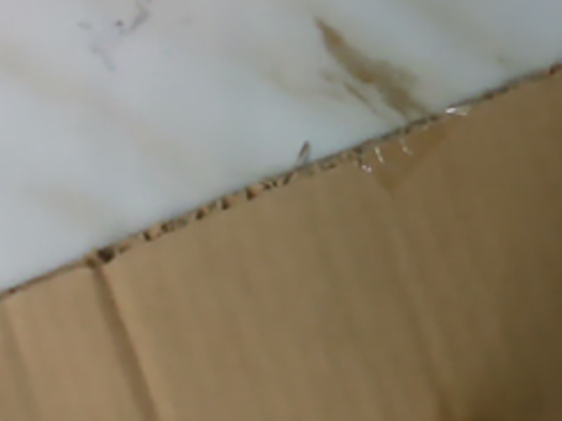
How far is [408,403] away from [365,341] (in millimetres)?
20

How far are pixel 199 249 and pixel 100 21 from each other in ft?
0.230

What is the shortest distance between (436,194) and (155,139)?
81 mm

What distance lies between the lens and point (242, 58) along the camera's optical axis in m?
0.292

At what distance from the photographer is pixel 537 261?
0.877ft

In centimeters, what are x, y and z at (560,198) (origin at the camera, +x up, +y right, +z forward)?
(0.3, 7.3, 26.5)

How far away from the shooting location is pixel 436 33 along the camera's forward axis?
0.909 ft

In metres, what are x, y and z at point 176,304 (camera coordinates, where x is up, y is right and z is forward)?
(-0.026, -0.028, 0.296)

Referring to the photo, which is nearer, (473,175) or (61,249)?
(473,175)

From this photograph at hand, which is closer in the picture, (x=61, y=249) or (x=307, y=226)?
(x=307, y=226)

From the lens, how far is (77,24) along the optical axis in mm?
305

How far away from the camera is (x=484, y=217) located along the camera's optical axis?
10.68 inches

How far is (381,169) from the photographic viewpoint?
0.916 feet

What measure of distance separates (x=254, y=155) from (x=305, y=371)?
0.061 metres

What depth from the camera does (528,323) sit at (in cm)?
26.8

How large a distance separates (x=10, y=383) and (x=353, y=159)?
0.381ft

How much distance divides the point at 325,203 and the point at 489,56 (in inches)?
2.34

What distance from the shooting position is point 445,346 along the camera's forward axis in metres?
0.275

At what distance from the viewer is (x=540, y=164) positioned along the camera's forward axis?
0.876ft

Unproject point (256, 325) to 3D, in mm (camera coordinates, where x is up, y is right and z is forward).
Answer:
(-31, -6, 289)

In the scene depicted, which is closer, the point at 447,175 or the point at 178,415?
the point at 447,175
